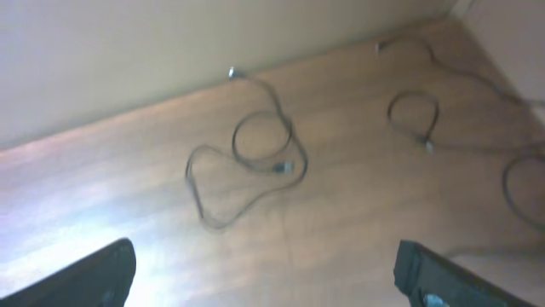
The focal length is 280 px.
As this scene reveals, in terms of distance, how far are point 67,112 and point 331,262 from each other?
577mm

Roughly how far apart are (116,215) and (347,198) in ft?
1.349

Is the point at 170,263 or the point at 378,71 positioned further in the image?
the point at 378,71

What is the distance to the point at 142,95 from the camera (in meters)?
0.573

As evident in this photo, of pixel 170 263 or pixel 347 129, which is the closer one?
pixel 170 263

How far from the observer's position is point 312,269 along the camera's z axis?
1.409 feet

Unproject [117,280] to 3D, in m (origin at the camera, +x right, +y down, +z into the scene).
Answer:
(-0.046, 0.039, 0.084)

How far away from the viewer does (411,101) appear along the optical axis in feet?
1.725

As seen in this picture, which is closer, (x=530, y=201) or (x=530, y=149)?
(x=530, y=201)

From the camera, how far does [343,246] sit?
1.436 feet

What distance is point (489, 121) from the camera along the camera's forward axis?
0.494 metres

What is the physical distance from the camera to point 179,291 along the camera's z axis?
1.429ft

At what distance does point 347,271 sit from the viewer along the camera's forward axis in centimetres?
42.3

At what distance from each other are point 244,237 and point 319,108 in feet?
0.909

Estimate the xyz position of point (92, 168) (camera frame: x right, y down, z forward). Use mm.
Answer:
(-348, 31, 537)

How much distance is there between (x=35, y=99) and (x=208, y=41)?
13.20 inches

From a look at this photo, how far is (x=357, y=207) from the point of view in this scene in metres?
0.459
